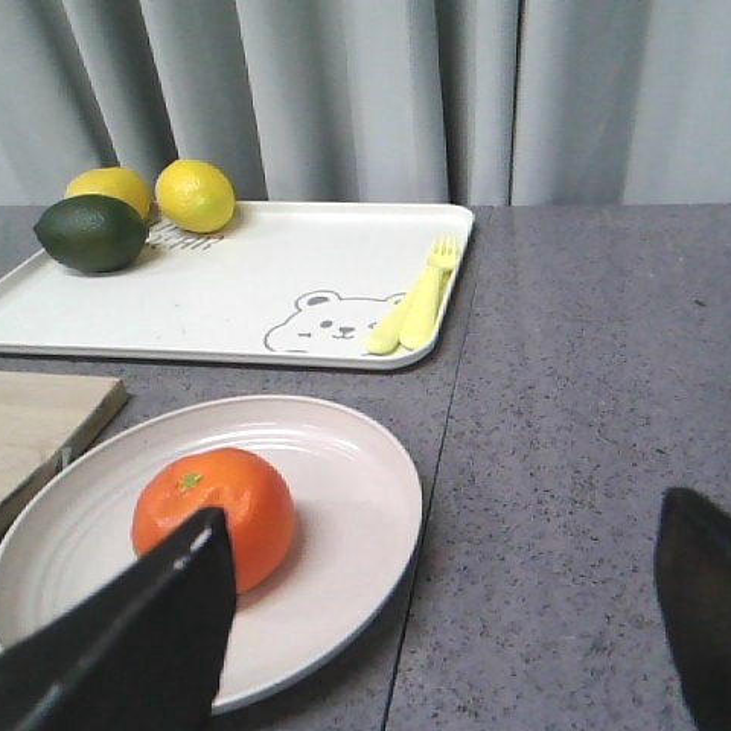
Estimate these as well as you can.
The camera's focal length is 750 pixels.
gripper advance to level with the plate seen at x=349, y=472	0.26 metres
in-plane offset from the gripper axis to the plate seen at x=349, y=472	Left: 0.05 metres, then down: 0.14 metres
